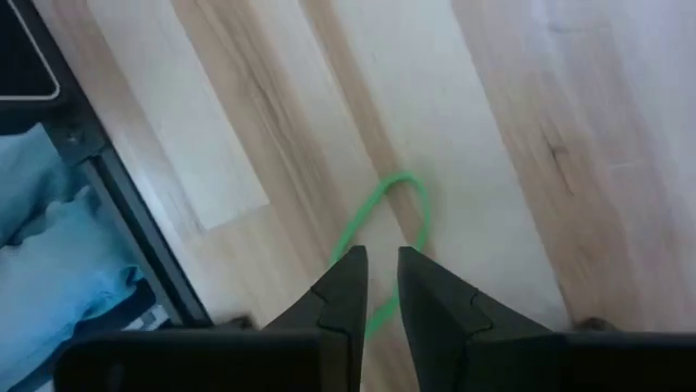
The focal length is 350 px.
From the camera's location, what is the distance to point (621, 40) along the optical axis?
0.338 feet

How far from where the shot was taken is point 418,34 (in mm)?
113

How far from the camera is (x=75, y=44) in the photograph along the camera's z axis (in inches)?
5.44

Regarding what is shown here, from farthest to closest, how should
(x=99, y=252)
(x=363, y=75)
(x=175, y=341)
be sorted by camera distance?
(x=99, y=252)
(x=363, y=75)
(x=175, y=341)

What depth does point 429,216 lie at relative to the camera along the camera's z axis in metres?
0.13

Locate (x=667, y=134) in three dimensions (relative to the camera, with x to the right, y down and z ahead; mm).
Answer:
(97, -20, 107)

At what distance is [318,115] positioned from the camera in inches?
4.99

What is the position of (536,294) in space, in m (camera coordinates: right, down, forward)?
(0.068, 0.035, 0.128)

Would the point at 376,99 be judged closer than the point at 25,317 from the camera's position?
Yes

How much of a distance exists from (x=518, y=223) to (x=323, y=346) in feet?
0.35

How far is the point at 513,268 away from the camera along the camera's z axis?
0.13 meters

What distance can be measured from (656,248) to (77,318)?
66.0 centimetres

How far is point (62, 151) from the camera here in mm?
148

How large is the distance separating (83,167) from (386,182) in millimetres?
132

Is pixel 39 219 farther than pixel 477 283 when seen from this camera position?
Yes

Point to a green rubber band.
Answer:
(381,314)

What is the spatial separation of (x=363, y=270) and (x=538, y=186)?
7.1 cm

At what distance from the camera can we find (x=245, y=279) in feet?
0.50
